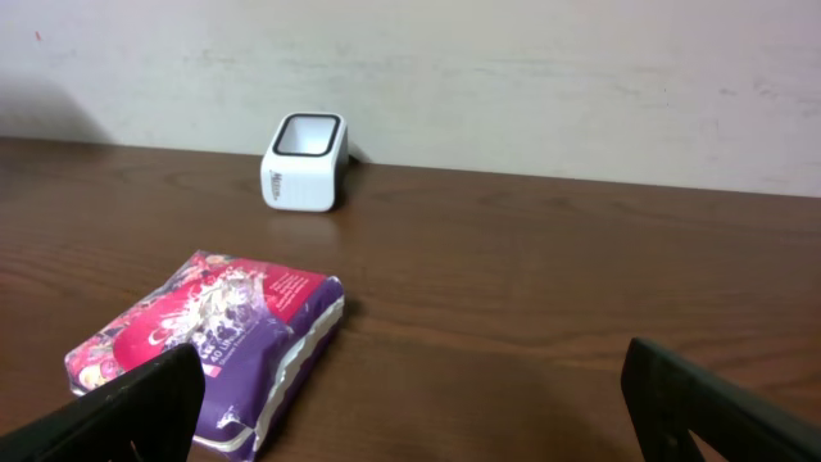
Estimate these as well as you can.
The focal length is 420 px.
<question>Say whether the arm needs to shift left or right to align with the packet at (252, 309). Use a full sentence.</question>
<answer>To center on the packet at (252, 309), the arm must translate left.</answer>
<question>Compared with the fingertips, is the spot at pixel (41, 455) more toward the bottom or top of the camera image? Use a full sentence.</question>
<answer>The spot at pixel (41, 455) is closer to the bottom edge than the fingertips.</answer>
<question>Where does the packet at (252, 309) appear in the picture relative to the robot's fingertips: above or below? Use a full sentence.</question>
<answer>The packet at (252, 309) appears above the robot's fingertips in the picture.</answer>
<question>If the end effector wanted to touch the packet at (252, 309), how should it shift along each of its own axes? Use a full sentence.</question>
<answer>Measured from the fingertips in the gripper frame, the packet at (252, 309) lies 10.0 centimeters left, 8.7 centimeters down and 14.8 centimeters forward.</answer>
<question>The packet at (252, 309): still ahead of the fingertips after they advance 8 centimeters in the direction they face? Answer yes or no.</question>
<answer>Yes</answer>
